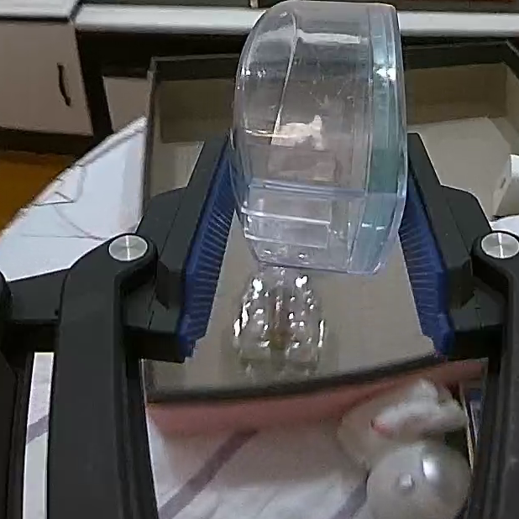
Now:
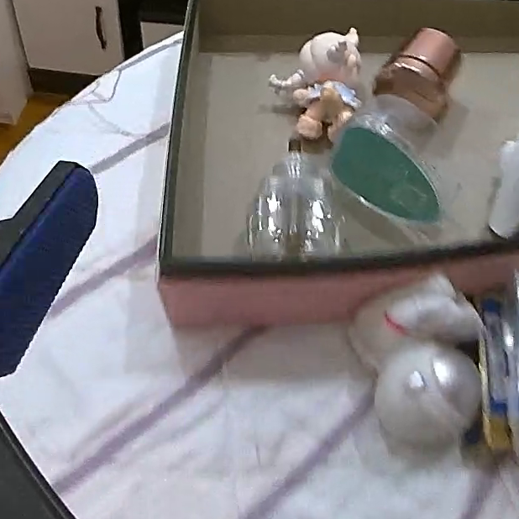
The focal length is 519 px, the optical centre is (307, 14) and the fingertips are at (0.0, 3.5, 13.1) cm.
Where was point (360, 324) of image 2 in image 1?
[348, 427]
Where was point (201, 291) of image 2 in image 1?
[188, 413]
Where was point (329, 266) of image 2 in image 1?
[312, 386]
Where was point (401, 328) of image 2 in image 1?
[388, 434]
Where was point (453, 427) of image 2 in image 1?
[443, 516]
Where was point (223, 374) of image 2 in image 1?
[216, 480]
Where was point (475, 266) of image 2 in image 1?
[457, 366]
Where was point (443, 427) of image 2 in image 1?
[433, 517]
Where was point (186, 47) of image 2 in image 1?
[149, 141]
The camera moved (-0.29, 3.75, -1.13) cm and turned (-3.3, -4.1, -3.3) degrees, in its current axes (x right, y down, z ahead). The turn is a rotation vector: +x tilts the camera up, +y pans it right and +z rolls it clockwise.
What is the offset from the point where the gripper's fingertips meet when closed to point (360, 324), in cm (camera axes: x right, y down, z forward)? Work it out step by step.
Match in image 1: (348, 427)
Lens distortion: too large to triangulate
Depth ≈ 19.0 cm
Right of the camera ≈ 2.3 cm
Down from the camera ≈ 13.1 cm
Offset = (right, down, depth) − fingertips = (2.3, 13.1, 19.0) − (0.0, 3.5, 13.1) = (2.3, 9.6, 5.9) cm
Between the fingers? no
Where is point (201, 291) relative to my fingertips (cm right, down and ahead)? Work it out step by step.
Match in image 1: (188, 413)
Lens distortion: too large to triangulate
Depth ≈ 18.3 cm
Right of the camera ≈ -4.2 cm
Down from the camera ≈ 11.1 cm
Offset = (right, down, depth) − fingertips = (-4.2, 11.1, 18.3) − (0.0, 3.5, 13.1) = (-4.2, 7.6, 5.2) cm
Between the fingers? no
